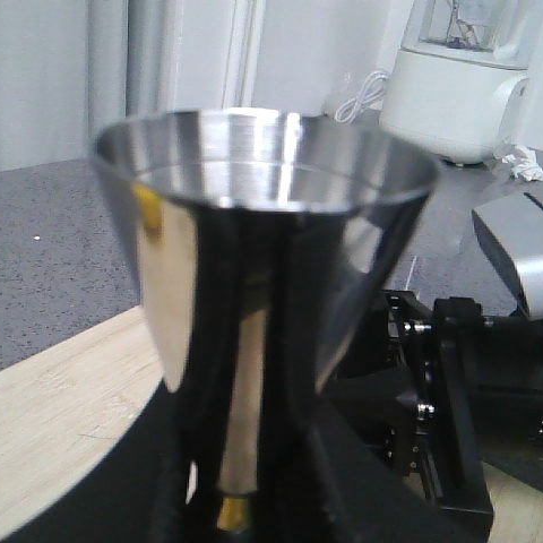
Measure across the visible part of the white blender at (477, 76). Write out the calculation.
Actual span ≈ 20.3 cm
Endpoints: (398, 57), (525, 88)
Span in the image = √((525 − 398)² + (88 − 57)²) = 131 px
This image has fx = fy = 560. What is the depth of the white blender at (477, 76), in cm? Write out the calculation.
Depth = focal length × actual span ÷ span in the image = 560 × 20.3 ÷ 131 = 86.8 cm
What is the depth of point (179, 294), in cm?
6.6
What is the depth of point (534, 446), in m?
0.240
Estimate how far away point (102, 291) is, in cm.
42.4
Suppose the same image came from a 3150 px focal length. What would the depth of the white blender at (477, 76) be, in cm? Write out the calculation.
Depth = focal length × actual span ÷ span in the image = 3150 × 20.3 ÷ 131 = 488.1 cm
